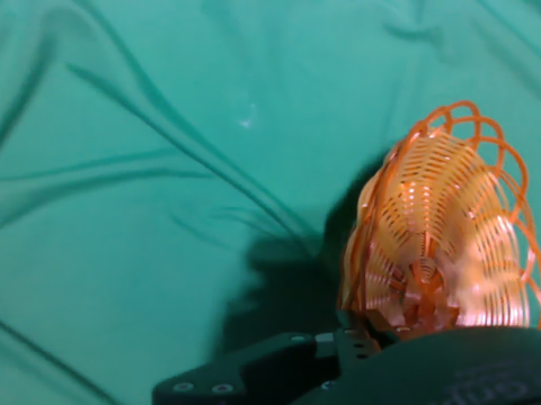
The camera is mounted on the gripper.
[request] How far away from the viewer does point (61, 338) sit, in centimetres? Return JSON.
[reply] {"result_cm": 38.5}
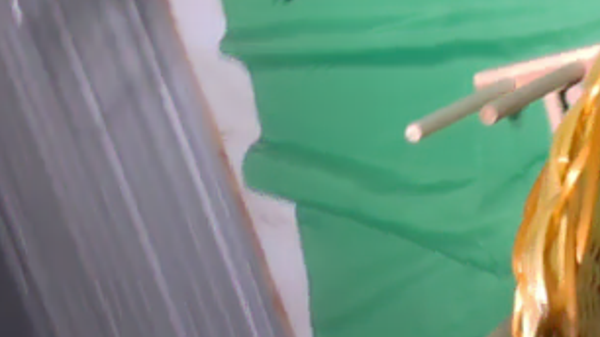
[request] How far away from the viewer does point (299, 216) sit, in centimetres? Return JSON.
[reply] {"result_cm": 62.9}
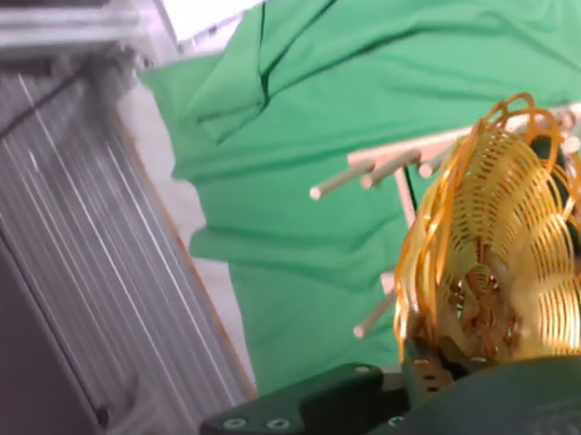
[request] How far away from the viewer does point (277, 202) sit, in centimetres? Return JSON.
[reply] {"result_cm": 55.7}
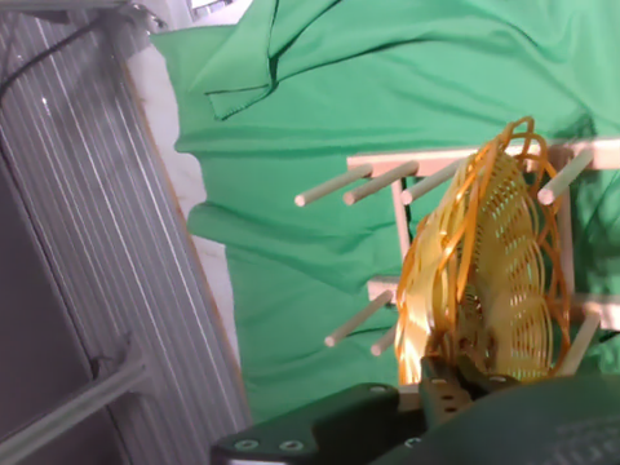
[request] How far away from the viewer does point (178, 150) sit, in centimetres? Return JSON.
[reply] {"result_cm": 61.0}
